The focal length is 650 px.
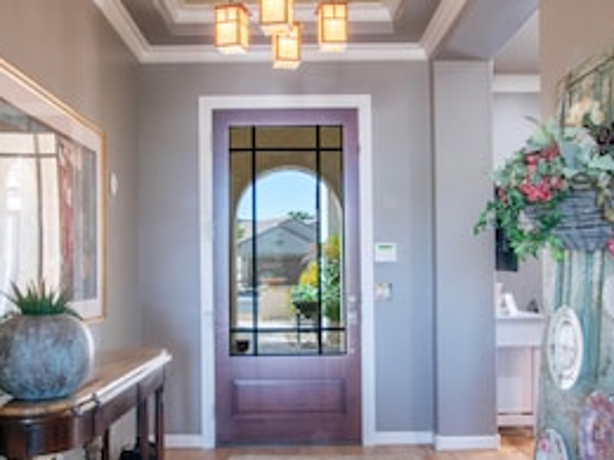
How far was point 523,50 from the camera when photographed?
4990mm

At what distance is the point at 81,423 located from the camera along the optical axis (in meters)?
2.11

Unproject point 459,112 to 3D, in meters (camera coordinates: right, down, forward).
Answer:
(1.05, -0.81, 4.56)

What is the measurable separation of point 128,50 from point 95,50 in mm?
726

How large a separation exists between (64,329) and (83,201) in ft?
4.36

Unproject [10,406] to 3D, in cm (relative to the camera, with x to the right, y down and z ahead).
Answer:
(-94, 56, 200)

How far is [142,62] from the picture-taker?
15.2 feet

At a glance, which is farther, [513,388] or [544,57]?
[513,388]

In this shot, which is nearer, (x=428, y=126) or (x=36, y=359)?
(x=36, y=359)

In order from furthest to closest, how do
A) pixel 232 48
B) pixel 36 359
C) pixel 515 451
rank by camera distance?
1. pixel 515 451
2. pixel 232 48
3. pixel 36 359

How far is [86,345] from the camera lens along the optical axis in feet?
6.96

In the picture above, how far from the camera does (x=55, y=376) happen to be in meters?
2.02

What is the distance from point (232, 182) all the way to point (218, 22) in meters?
1.77

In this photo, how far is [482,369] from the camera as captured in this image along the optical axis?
444cm

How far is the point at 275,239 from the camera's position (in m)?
4.59

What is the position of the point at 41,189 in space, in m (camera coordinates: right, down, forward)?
(-1.11, -0.16, 2.68)

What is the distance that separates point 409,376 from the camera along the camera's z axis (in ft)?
15.0

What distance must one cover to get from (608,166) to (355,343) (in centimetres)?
306

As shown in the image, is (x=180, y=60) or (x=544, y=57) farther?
(x=180, y=60)

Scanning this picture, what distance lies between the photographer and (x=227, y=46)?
9.71 feet

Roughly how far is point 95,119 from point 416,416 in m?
2.92

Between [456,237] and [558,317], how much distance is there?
2491mm

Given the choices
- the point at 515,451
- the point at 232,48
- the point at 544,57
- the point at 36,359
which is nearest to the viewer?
the point at 36,359
